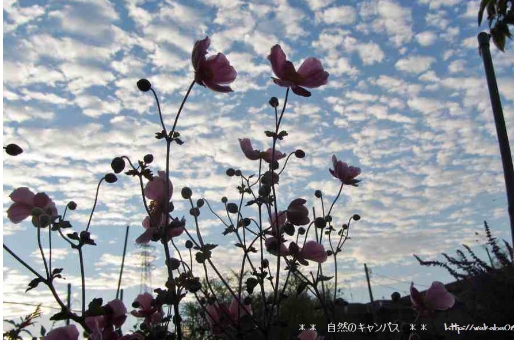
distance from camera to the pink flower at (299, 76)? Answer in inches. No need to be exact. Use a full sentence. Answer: Along the camera's viewing axis, the pink flower at (299, 76) is 26 inches out.
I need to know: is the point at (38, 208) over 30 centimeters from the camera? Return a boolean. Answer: true
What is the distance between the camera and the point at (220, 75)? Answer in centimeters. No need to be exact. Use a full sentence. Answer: Relative to the camera, the point at (220, 75) sits at a depth of 62 centimeters.
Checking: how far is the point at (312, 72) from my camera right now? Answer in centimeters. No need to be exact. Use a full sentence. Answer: The point at (312, 72) appears at a camera distance of 67 centimeters.
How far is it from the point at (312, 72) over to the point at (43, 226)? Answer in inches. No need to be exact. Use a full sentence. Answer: The actual distance between the point at (312, 72) and the point at (43, 226) is close to 12 inches.
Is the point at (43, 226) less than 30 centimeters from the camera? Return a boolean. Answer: false
